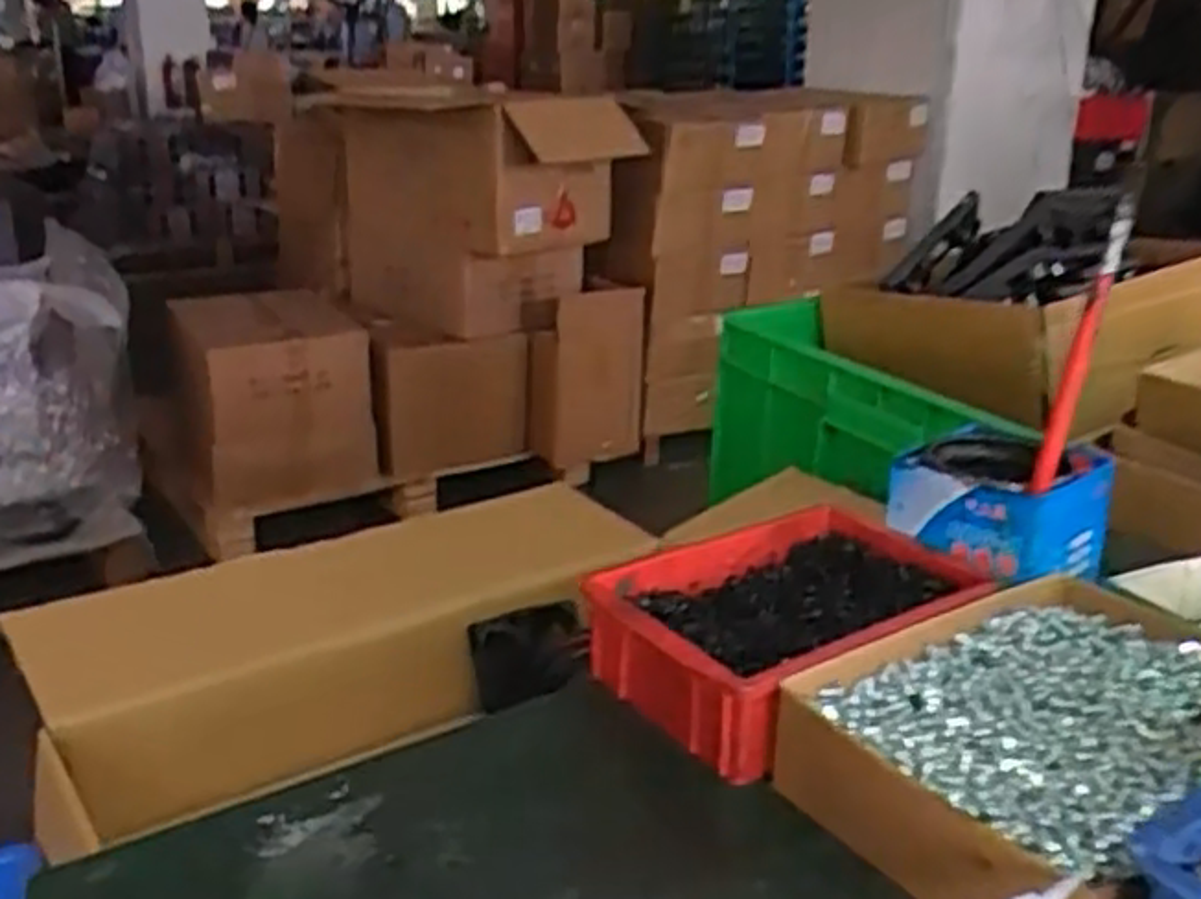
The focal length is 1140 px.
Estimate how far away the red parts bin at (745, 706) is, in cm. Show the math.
Opposite edges: (580, 588), (993, 583)
Physical span ≈ 22.3 cm
Span in pixels = √((993 − 580)² + (588 − 583)²) = 413 px
Distance = focal length × physical span ÷ span in pixels = 1140 × 22.3 ÷ 413 = 61.6 cm
